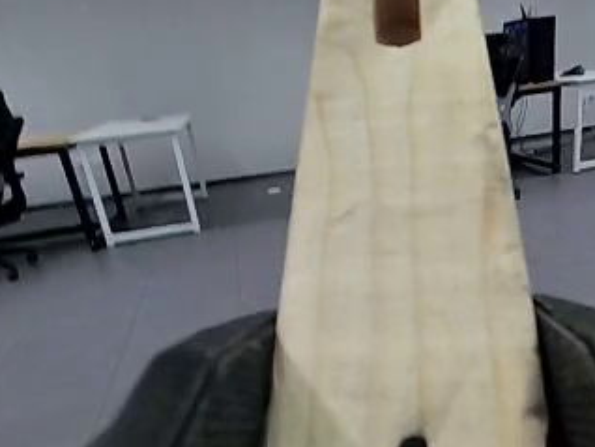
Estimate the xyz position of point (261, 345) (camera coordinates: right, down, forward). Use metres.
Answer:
(-0.005, 0.018, 0.083)

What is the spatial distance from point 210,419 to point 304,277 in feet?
0.11

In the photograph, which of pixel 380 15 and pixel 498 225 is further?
pixel 380 15

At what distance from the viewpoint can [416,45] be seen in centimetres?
11.7

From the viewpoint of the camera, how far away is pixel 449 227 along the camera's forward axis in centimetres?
9.4

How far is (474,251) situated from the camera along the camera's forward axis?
0.295ft

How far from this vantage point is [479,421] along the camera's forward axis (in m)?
0.07

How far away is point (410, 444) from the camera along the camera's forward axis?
7.4cm

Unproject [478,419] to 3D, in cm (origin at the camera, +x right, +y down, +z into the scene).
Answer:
(2.5, 2.7, 7.3)

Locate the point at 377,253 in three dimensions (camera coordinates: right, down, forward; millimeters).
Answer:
(13, 5, 94)

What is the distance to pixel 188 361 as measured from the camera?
7.4cm

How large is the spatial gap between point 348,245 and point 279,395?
0.092 feet

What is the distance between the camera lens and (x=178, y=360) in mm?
75

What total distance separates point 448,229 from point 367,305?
0.02 metres

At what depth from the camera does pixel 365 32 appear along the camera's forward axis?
120 millimetres

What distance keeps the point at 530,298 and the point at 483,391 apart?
0.02 m

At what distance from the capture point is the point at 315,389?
0.08 m

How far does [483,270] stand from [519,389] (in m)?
0.02
